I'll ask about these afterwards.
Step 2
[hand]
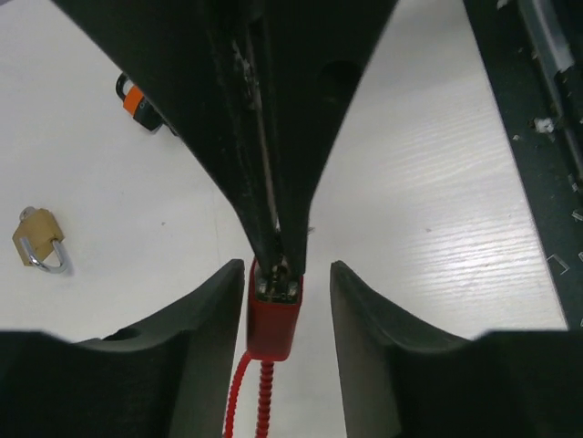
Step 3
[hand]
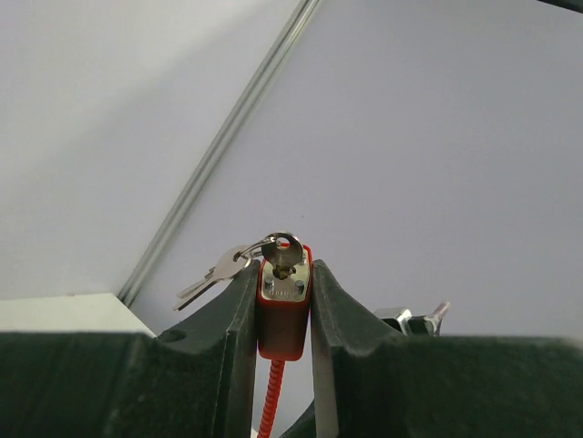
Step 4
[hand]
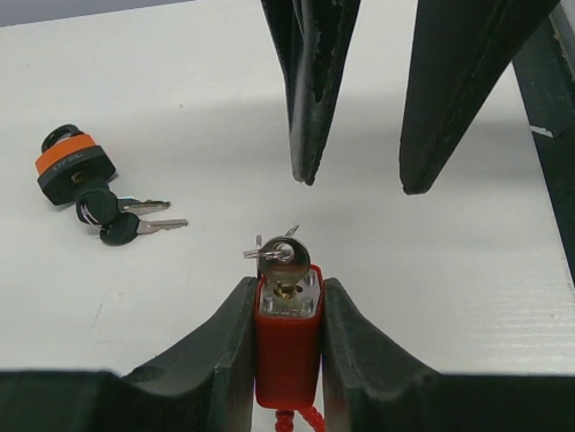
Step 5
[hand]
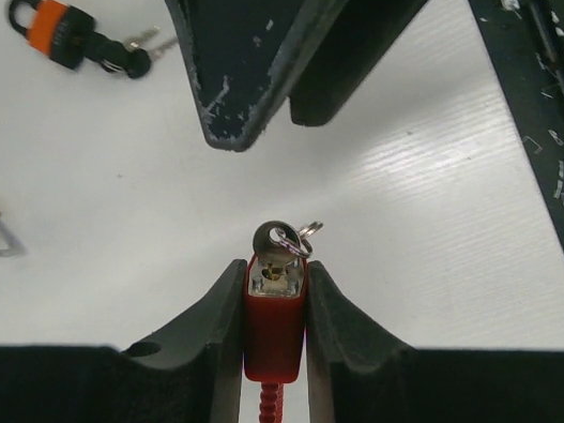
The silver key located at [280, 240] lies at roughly 12.9 centimeters from the camera.
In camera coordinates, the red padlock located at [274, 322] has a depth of 11.7 centimeters.
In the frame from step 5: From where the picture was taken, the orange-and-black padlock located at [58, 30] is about 32.5 centimeters away.
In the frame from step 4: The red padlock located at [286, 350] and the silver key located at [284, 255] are 2.6 centimeters apart.
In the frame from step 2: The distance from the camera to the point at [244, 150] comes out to 7.6 centimeters.
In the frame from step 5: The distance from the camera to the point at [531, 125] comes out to 29.7 centimeters.
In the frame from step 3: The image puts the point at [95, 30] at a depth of 46.5 centimeters.
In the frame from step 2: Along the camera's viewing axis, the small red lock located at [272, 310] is 11.3 centimeters out.
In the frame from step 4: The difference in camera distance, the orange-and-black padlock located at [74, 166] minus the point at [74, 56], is -14.5 centimeters.
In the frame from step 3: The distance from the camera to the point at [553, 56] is 61.5 centimeters.
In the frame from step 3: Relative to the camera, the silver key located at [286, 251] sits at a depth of 12.8 centimeters.
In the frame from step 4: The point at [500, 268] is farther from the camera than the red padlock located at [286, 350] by 9.6 centimeters.
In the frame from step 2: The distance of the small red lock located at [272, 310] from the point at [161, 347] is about 5.3 centimeters.
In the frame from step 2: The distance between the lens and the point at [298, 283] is 11.9 centimeters.
